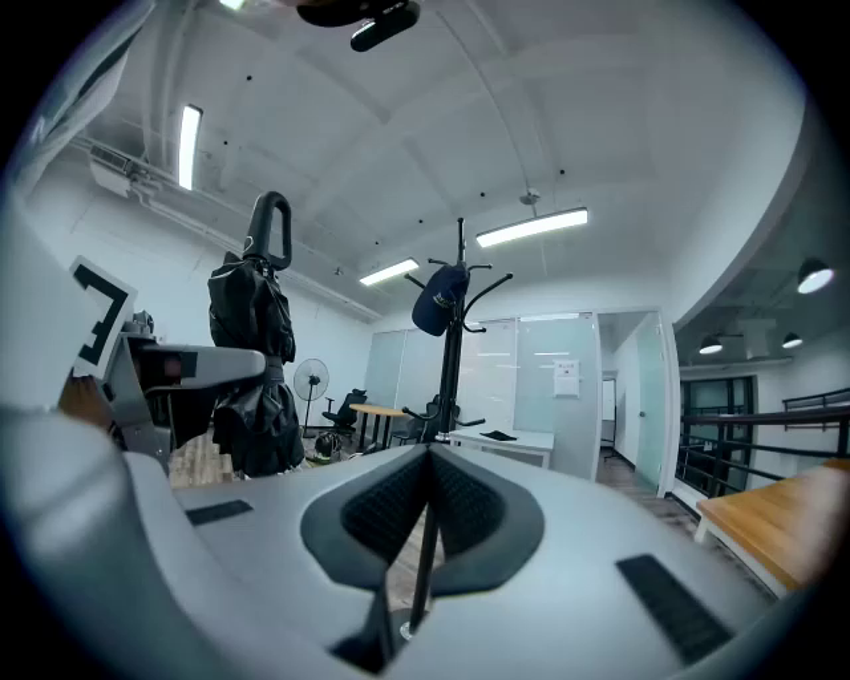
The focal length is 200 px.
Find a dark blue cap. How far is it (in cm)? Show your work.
Position in the image: (446, 287)
Opposite edges: (422, 330), (458, 265)
Size in the image = sqrt((458 - 422)^2 + (330 - 265)^2) = 74 px
Real size: about 23.1 cm
Distance from the camera = focal length * real size / size in the image = 200 * 23.1 / 74 = 62.4 cm
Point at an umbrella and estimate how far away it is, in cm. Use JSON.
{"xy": [255, 419], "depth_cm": 12.9}
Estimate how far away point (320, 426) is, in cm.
364.3
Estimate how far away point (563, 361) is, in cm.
238.9
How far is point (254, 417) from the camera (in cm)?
12.6
